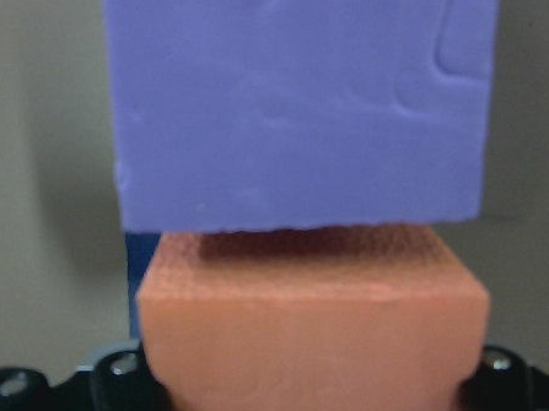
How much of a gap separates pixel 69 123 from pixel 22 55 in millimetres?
21

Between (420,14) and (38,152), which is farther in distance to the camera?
(38,152)

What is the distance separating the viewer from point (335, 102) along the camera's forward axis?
7.8 centimetres

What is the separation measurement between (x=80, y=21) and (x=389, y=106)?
0.10 m

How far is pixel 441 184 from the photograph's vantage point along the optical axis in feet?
0.27

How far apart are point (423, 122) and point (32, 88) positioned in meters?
0.11

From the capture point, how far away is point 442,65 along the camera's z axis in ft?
0.25

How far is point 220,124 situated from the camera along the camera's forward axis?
7.8 centimetres

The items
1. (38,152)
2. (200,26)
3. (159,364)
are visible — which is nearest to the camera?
(200,26)

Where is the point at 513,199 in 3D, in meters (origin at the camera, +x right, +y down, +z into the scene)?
(0.066, -0.002, 0.161)

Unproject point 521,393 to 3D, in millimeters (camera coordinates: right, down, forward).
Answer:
(42, 32, 102)

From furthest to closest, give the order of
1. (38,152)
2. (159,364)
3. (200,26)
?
(38,152) → (159,364) → (200,26)

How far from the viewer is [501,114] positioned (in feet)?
0.50

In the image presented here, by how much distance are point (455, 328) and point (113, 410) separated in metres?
0.06

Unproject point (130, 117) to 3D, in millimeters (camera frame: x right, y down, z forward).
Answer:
(-20, -12, 77)

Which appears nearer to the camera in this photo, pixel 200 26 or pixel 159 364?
pixel 200 26

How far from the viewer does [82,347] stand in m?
0.17

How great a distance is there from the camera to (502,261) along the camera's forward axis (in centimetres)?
16.5

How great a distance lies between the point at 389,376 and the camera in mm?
102

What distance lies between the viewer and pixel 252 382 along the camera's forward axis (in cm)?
10.0

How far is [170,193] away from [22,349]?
111mm
